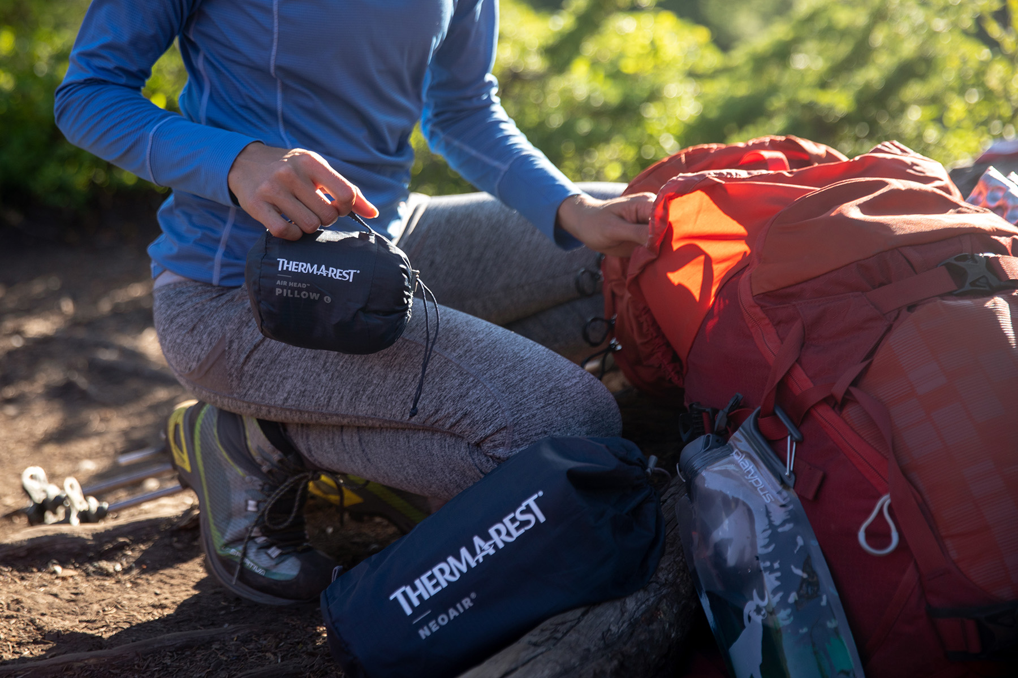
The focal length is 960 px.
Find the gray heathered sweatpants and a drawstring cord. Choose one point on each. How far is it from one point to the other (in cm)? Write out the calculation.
Gray heathered sweatpants: at (463, 363), depth: about 89.0 cm
Drawstring cord: at (427, 325), depth: about 86.7 cm
Gap in the image plane: about 4.7 cm
Depth gap = 89.0 - 86.7 = 2.3 cm
Distance = sqrt(gap in the image plane^2 + depth gap^2) = sqrt(4.7^2 + 2.3^2) = 5.2 cm
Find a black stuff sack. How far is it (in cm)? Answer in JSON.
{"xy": [330, 290], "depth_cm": 78.9}
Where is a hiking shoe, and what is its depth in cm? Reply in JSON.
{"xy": [249, 504], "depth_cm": 96.6}
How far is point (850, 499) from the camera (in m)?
0.720
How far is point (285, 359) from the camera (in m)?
0.901
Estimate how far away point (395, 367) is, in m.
0.891
